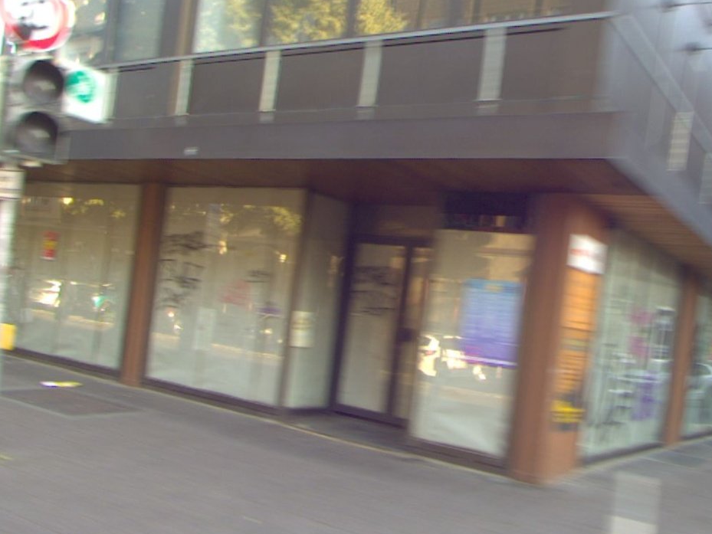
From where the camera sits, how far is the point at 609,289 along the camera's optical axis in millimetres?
8419

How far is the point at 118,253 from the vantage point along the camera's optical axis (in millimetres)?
11302

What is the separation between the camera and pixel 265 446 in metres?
7.74

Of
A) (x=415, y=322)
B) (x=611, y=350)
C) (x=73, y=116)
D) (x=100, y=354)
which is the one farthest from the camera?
(x=100, y=354)

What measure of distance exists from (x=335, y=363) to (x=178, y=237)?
276cm

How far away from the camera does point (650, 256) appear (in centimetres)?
953

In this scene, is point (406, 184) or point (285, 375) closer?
point (406, 184)

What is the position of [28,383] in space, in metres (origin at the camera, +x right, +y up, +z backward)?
(-4.28, -1.50, -10.28)

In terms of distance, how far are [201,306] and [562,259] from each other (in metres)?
5.04

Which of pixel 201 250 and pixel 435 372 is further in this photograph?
pixel 201 250

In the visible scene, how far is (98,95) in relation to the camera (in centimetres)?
695

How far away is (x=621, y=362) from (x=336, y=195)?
401cm

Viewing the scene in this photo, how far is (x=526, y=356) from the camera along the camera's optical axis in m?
7.33

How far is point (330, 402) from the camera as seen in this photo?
386 inches

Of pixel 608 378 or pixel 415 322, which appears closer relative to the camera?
pixel 608 378

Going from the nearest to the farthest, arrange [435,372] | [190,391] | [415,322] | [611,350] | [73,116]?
1. [73,116]
2. [435,372]
3. [611,350]
4. [415,322]
5. [190,391]

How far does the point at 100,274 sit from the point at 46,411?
333 cm

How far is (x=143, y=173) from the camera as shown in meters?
9.98

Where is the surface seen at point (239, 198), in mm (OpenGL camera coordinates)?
(-1476, 836, -9982)

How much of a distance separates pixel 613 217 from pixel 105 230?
7313 millimetres

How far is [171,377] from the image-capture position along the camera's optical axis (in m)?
10.3

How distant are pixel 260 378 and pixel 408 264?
7.46ft

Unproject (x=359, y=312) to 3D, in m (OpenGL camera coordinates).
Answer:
(0.06, -0.58, -9.90)
